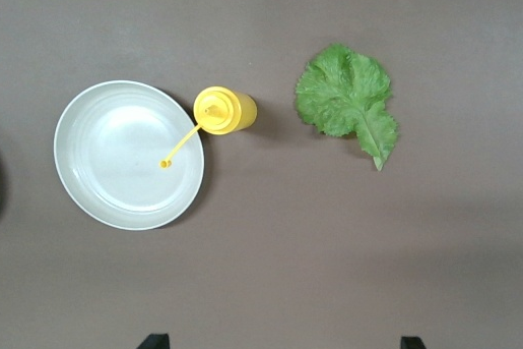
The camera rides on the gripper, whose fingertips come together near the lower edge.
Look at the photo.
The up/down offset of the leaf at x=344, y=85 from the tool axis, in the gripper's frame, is 170mm up.
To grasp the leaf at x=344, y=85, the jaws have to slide right.
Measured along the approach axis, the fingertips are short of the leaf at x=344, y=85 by 371mm.
